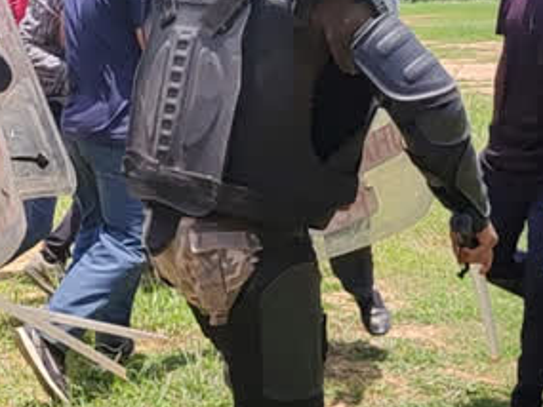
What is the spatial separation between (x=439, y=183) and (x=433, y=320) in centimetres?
310

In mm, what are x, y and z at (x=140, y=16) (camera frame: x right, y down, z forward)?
(-556, -798, 4834)

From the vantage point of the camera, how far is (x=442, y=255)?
720 cm

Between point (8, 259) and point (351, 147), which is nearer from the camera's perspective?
point (351, 147)

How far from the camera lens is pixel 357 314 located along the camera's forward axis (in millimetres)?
5741

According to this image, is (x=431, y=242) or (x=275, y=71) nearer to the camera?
(x=275, y=71)

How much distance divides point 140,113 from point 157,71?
0.12 metres

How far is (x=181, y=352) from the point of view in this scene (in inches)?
194

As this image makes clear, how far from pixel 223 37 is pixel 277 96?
0.17 m

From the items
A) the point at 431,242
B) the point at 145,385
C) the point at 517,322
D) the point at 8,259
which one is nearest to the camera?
the point at 8,259

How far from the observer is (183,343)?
509cm

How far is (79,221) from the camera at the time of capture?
635 centimetres

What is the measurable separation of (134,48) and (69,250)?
206cm

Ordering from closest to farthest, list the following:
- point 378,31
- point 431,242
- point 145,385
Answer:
point 378,31 → point 145,385 → point 431,242

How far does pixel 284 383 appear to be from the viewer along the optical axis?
2.63 meters

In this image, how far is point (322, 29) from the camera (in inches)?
97.3

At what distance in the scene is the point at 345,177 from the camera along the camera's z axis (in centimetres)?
267

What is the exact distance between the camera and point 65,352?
15.3 ft

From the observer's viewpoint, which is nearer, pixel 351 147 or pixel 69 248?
pixel 351 147

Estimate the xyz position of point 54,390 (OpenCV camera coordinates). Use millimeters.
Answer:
(-797, 694, 4159)

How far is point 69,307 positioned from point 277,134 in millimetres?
2235

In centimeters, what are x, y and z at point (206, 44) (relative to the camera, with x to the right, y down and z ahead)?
(-14, -35, 254)

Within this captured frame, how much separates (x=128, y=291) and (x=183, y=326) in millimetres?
736
